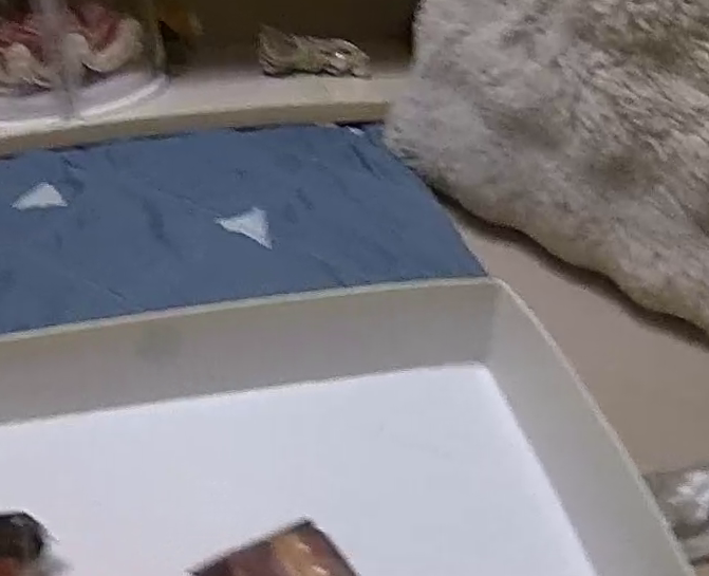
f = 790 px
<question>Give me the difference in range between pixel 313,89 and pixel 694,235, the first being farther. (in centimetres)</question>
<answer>22.5 cm</answer>
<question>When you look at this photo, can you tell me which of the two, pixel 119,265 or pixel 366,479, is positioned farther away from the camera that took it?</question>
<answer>Pixel 119,265</answer>
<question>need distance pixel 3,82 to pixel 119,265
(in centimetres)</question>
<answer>27.5 cm</answer>
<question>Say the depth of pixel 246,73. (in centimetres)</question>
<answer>72.4 cm</answer>
